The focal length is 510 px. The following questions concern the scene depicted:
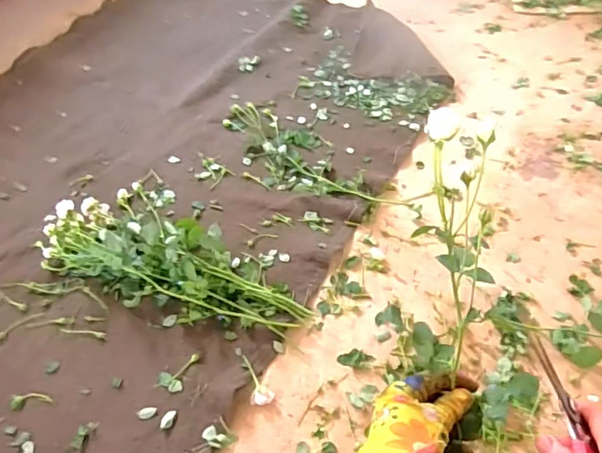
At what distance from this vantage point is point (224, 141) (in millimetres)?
1117

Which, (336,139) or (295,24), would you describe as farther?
(295,24)

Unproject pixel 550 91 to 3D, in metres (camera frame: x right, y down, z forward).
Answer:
(0.567, -0.306, 1.167)

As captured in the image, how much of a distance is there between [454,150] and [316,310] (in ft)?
1.54

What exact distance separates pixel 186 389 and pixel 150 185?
45.7cm

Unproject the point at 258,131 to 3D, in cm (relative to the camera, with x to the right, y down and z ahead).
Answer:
(-9.3, -20.7, 111.9)

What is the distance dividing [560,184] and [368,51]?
1.899ft

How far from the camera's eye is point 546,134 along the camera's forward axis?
1.08m

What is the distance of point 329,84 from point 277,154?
10.09 inches

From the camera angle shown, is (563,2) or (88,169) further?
(563,2)

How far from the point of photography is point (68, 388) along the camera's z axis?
78.1cm

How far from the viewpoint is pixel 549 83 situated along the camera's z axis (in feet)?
3.89

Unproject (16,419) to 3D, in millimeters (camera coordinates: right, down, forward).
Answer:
(-416, 282, 752)

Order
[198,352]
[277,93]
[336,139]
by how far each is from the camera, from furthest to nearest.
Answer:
[277,93], [336,139], [198,352]

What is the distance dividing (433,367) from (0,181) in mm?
1015

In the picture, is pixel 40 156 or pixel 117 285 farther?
pixel 40 156

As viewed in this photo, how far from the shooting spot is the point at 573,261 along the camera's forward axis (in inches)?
35.06

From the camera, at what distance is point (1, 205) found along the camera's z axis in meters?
1.05

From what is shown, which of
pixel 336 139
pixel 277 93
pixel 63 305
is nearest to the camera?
pixel 63 305

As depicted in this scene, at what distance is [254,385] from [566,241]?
59.9 centimetres

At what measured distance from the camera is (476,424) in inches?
18.46

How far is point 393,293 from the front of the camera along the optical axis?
87.7 centimetres

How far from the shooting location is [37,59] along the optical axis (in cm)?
140.3
